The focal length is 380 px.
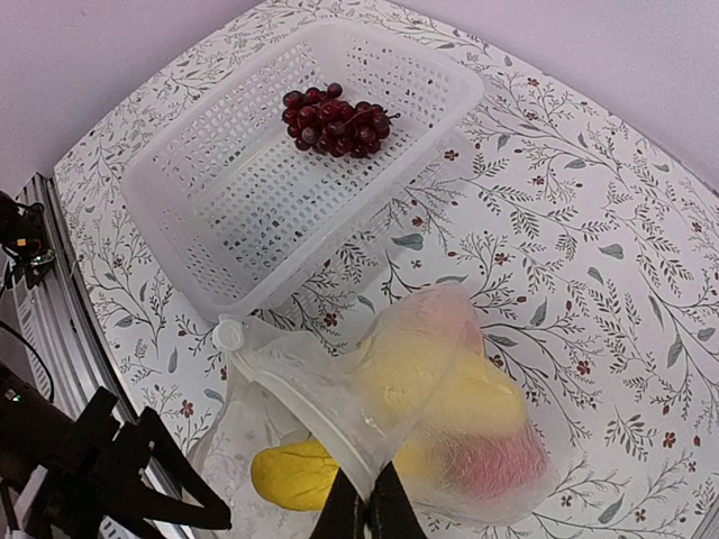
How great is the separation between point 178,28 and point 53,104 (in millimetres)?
313

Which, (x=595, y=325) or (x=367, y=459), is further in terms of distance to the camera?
(x=595, y=325)

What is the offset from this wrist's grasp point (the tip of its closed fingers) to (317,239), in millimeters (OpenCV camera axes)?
(-35, -73, 199)

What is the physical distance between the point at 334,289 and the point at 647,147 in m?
0.45

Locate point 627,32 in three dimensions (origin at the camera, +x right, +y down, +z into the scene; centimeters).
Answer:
(33.0, -29.1, 33.2)

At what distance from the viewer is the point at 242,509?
304 millimetres

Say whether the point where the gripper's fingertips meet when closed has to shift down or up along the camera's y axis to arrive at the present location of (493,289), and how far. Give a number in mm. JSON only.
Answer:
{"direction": "up", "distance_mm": 31}

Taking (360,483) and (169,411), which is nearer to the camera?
(360,483)

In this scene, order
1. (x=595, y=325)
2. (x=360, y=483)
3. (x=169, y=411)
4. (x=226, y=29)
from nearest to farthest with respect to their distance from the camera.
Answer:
(x=360, y=483), (x=595, y=325), (x=169, y=411), (x=226, y=29)

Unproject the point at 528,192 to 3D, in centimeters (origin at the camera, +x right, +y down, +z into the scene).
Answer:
(18.8, -8.3, 39.6)

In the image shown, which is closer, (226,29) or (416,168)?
(416,168)

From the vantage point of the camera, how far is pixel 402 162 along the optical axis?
31.2 cm

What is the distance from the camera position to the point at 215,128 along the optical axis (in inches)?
16.72

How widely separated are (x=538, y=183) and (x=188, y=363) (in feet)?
1.44

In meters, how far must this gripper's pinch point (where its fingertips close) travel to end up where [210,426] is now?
0.32

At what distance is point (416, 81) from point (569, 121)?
0.21 meters

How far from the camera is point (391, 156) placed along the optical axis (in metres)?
0.44

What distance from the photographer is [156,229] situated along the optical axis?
332mm

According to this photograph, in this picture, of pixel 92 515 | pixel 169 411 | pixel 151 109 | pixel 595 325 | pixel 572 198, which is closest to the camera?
pixel 92 515

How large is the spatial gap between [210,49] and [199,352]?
598 mm

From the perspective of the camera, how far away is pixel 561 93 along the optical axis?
451 mm

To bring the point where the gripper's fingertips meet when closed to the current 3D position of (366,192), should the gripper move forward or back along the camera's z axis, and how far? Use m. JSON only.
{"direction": "forward", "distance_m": 0.211}

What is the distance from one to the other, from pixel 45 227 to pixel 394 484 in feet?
2.42

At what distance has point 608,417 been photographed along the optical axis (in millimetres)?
289

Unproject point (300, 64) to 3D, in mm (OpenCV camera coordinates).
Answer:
(-79, -265, 450)

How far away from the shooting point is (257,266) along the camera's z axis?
40.9 cm

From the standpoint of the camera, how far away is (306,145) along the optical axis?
0.43 m
